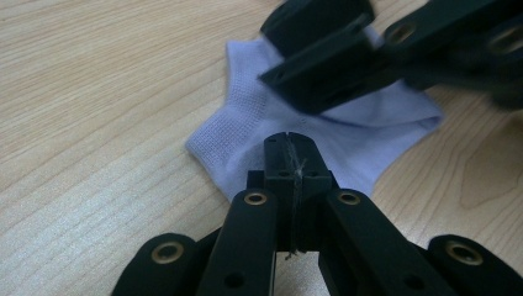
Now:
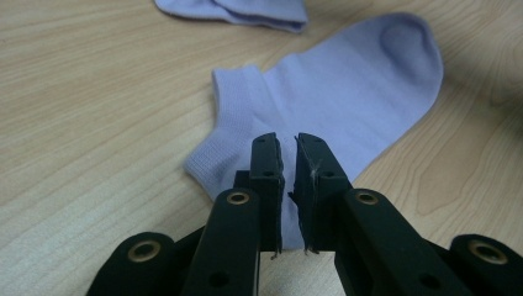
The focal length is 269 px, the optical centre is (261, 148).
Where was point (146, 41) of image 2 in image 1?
[150, 14]
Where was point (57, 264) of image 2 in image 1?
[52, 257]
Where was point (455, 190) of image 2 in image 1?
[510, 179]
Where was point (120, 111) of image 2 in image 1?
[120, 92]
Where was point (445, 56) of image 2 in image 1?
hidden
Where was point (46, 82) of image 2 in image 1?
[44, 62]
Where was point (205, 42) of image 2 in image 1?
[214, 13]
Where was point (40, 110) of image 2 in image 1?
[37, 92]
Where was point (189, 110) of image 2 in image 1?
[195, 89]
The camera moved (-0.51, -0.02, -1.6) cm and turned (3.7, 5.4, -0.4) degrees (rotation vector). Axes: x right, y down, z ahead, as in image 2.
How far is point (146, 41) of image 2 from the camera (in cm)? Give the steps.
In image 1: (150, 14)
Lens distortion: small
Corrected for the turn = (150, 14) rotated by (-3.7, -5.4, 0.4) degrees = (124, 29)
Parallax in x = 124 - 146 = -22 px
Pixels from centre = 124 - 261 = -137 px
Depth = (focal length · move right - pixels from centre · move ahead) / parallax = (269 · (-0.51) - (-137) · (-1.6)) / (-22) = (-137.19 - 219.2) / (-22) = -356.39 / (-22) = 16.2 cm
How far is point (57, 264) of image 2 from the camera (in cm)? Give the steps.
In image 1: (52, 257)
Lens distortion: small
Corrected for the turn = (52, 257) rotated by (-3.7, -5.4, 0.4) degrees = (0, 287)
Parallax in x = 0 - 57 = -57 px
Pixels from centre = 0 - 261 = -261 px
Depth = (focal length · move right - pixels from centre · move ahead) / parallax = (269 · (-0.51) - (-261) · (-1.6)) / (-57) = (-137.19 - 417.6) / (-57) = -554.79 / (-57) = 9.7 cm
